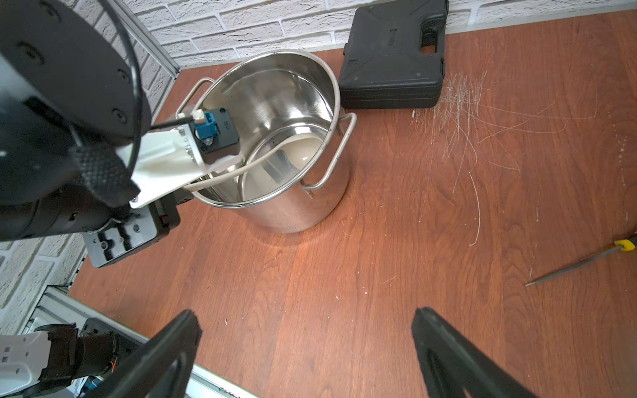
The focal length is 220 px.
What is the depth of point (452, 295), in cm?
31.6
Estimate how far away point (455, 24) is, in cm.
49.2
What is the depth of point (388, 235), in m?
0.37
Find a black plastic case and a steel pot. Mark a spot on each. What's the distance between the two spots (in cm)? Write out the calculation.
Black plastic case: pixel (392, 76), depth ~ 41.2 cm
Steel pot: pixel (277, 93), depth ~ 43.9 cm
Difference in the image plane ~ 21.7 cm
Depth difference = 43.9 - 41.2 = 2.7 cm
Distance = sqrt(difference in the image plane**2 + depth difference**2) = sqrt(21.7**2 + 2.7**2) = 21.9 cm
